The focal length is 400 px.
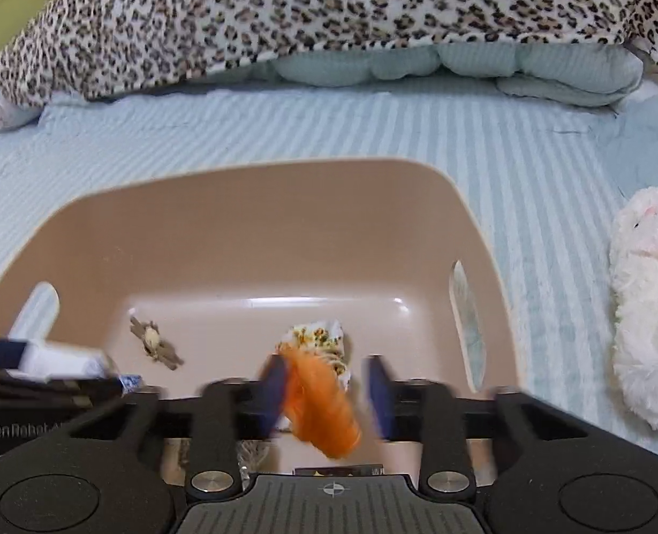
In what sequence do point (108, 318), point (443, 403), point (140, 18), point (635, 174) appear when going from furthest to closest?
point (140, 18) > point (635, 174) > point (108, 318) > point (443, 403)

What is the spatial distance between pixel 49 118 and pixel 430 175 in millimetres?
881

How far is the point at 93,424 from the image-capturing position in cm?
7.2

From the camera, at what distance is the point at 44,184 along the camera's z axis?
1.662 feet

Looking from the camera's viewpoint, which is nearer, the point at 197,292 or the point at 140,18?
the point at 197,292

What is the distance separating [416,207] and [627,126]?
0.51 m

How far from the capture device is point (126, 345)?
0.30 metres

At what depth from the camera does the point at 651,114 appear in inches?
17.61

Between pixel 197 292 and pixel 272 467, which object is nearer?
pixel 272 467

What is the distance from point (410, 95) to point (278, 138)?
0.795 feet

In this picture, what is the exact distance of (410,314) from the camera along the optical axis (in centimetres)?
29.3

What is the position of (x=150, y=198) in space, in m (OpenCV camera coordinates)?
(-0.130, -0.050, 0.267)

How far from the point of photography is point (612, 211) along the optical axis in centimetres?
36.8

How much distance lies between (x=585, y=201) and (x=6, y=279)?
1.782 ft

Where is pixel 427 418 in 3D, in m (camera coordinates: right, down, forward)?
(0.021, 0.032, 0.079)

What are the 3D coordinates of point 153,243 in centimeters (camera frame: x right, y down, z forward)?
(-13.7, -1.9, 29.3)

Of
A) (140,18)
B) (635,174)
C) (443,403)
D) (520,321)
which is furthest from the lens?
(140,18)

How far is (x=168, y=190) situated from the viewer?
0.26m

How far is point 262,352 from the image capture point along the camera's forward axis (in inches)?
11.23

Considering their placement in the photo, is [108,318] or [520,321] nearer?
[520,321]

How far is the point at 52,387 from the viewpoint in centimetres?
13.0

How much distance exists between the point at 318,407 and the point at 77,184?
539mm

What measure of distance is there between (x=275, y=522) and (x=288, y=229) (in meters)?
0.24
